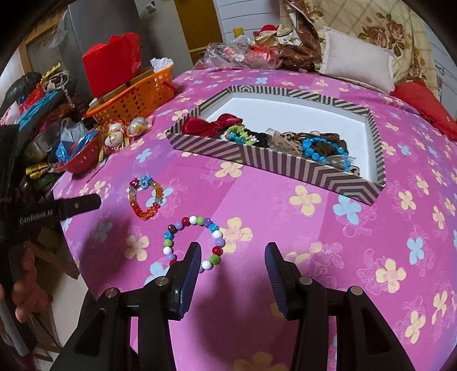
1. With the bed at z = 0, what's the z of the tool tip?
The tips are 38 millimetres up.
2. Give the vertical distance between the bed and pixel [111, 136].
It's 40 millimetres up.
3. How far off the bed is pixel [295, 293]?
It's 76 millimetres up.
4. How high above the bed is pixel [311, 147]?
It's 31 millimetres up.
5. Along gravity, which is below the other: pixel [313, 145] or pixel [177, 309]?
It's pixel [313, 145].
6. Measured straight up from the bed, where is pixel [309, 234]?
Its height is 0 millimetres.
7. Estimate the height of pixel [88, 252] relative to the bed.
It's 0 millimetres up.
